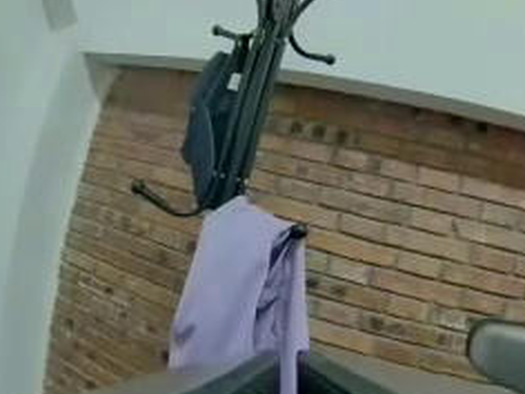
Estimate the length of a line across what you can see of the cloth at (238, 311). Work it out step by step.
Physical span ≈ 15.9 cm
Opposite edges: (181, 302), (306, 323)
Apparent span = √((306 - 181)² + (323 - 302)²) = 127 px
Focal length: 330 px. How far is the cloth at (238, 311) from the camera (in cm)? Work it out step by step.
Distance = focal length · physical span / apparent span = 330 · 15.9 / 127 = 41.3 cm
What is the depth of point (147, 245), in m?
0.985
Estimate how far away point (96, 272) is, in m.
1.016
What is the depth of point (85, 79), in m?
1.027
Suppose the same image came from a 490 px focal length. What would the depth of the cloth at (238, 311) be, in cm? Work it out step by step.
Distance = focal length · physical span / apparent span = 490 · 15.9 / 127 = 61.3 cm
